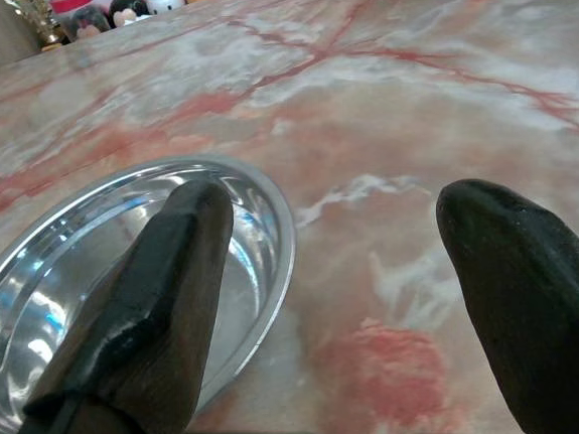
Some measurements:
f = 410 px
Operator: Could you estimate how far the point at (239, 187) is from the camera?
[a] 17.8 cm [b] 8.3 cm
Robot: a
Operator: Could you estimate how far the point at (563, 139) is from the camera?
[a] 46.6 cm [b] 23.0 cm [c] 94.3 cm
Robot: b
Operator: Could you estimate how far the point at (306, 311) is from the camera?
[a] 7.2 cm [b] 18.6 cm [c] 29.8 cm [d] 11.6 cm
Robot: b
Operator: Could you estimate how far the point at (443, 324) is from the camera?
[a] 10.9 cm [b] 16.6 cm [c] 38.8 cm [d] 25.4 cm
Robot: b
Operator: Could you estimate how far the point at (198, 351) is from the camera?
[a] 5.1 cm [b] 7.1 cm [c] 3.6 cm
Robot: b
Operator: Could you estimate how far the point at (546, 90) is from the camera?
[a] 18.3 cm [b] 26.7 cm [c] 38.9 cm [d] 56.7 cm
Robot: b
